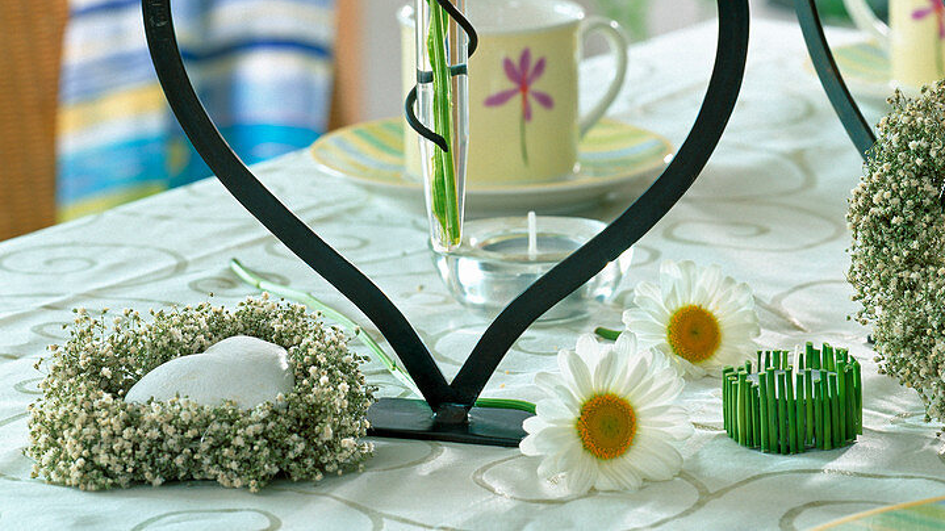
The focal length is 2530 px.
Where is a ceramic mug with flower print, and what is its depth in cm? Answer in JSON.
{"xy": [525, 84], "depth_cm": 121.2}
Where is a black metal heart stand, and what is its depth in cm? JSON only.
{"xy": [335, 267], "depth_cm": 98.7}
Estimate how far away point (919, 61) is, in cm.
131.3
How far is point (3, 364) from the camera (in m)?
1.04
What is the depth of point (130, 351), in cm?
94.5
